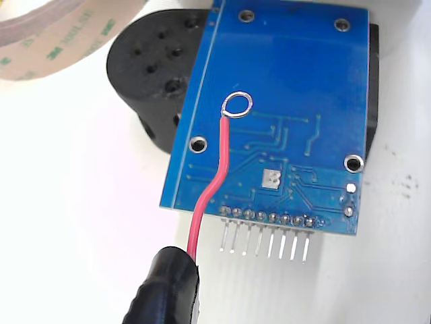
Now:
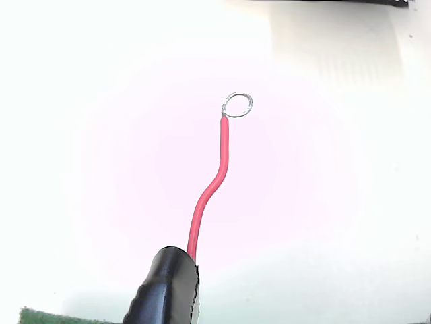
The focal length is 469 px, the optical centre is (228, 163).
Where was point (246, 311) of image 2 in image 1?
out of view
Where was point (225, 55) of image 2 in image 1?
[128, 229]
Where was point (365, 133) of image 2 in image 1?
out of view
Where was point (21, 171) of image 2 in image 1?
out of view
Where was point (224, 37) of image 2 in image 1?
[132, 204]
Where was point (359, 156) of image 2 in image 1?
out of view
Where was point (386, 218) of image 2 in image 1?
out of view
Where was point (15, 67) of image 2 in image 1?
out of view
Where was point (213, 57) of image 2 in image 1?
[117, 229]
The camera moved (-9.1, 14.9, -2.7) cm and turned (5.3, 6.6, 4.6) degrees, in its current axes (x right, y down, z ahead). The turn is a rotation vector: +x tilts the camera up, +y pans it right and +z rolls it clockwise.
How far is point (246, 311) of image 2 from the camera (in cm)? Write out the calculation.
Match in image 1: out of view, so can't triangulate
Depth ~ 23.1 cm
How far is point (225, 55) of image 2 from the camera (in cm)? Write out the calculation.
Match in image 1: (128, 229)
Lens distortion: small
Corrected for the turn = (128, 229) rotated by (-5.3, -6.6, -4.6) degrees = (75, 287)
Shift in y = 287 - 55 = 232 px
Pixels from centre = 287 - 163 = 124 px
Depth = (focal length * move down - pixels from centre * move ahead) / shift = (469 * 14.9 - 124 * (-2.7)) / 232 = (6988.1 - (-334.8)) / 232 = 7322.9 / 232 = 31.6 cm
